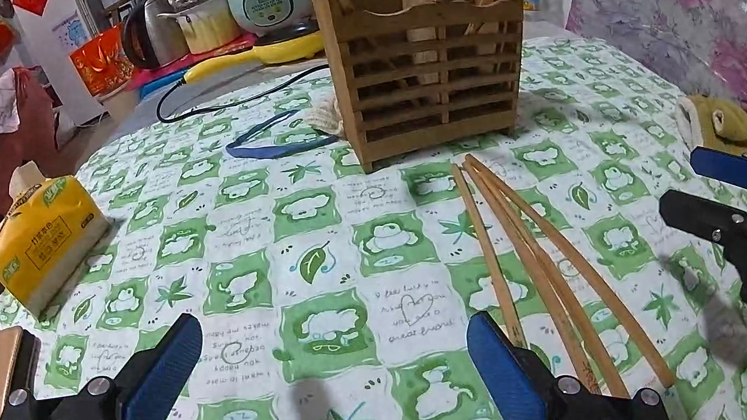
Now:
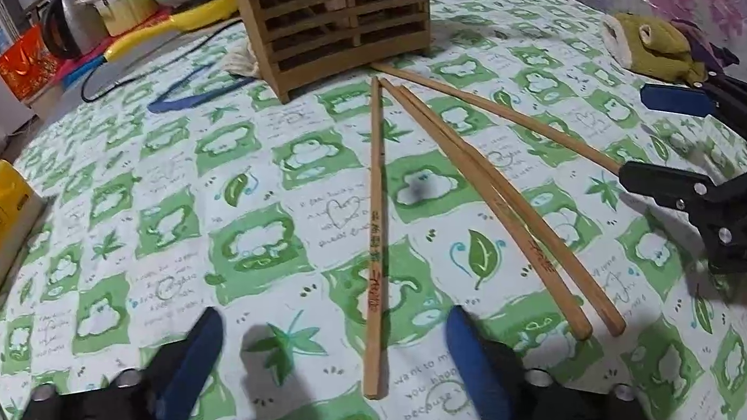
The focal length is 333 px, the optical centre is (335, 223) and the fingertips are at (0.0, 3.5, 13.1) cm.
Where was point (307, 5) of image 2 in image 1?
[401, 77]
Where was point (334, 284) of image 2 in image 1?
[397, 382]
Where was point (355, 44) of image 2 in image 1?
[443, 121]
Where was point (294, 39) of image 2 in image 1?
[384, 110]
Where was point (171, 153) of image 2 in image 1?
[248, 207]
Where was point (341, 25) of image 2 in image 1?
[432, 100]
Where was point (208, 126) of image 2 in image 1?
[288, 185]
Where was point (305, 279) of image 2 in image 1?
[371, 373]
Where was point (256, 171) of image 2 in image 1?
[334, 248]
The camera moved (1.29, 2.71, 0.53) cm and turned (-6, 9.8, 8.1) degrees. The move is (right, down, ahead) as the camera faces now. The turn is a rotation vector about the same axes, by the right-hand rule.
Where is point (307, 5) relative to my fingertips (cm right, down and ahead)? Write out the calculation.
Same point in image 1: (401, 77)
Lens distortion: too large to triangulate
Depth by eye ≈ 19.1 cm
Right of the camera ≈ -1.9 cm
Down from the camera ≈ -14.8 cm
From the fingertips = (right, down, depth) − fingertips = (-1.9, -14.8, 19.1) − (0.0, 3.5, 13.1) = (-1.9, -18.3, 6.0) cm
Would the fingertips close on that exact spot? no
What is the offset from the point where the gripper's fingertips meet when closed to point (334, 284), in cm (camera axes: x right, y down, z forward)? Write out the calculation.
Same point in image 1: (397, 382)
Lens distortion: too large to triangulate
Depth by eye ≈ 13.8 cm
Right of the camera = (x − centre x) × depth ÷ focal length = (334 − 335) × 13.8 ÷ 333 = 0.0 cm
Down from the camera = (y − centre y) × depth ÷ focal length = (284 − 223) × 13.8 ÷ 333 = 2.5 cm
From the fingertips = (right, down, depth) − fingertips = (0.0, 2.5, 13.8) − (0.0, 3.5, 13.1) = (0.0, -1.0, 0.7) cm
Would the fingertips close on that exact spot? maybe
